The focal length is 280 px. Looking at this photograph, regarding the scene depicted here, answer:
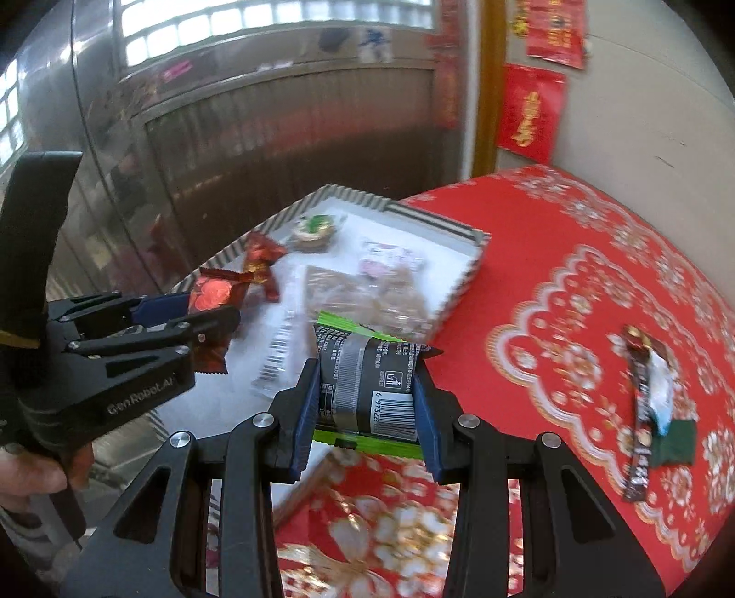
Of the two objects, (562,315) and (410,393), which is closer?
(410,393)

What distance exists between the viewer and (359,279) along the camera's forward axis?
0.696 feet

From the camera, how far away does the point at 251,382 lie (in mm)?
198

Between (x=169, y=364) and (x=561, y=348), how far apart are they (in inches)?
11.15

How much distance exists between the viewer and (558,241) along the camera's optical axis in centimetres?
31.6

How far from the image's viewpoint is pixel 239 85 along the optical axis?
1.059 feet

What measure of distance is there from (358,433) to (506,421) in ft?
0.422

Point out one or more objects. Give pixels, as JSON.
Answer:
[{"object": "brown stick packet", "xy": [641, 405]}, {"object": "dark green packet", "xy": [675, 442]}, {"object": "white-blue wrapper", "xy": [662, 391]}]

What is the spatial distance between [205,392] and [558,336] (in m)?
0.317

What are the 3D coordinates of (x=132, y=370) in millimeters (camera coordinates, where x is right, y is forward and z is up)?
(-89, 79, -27)

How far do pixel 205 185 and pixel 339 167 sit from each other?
0.271m

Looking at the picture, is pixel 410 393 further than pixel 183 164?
No

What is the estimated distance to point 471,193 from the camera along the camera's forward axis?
1.324 ft

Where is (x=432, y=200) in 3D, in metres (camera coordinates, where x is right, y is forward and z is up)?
(0.101, 0.388, 0.146)

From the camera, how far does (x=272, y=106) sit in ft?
1.264

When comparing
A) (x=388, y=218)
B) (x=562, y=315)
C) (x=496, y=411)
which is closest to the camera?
(x=496, y=411)

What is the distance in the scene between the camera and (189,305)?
0.171 meters

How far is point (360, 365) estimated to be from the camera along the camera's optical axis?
0.110 meters
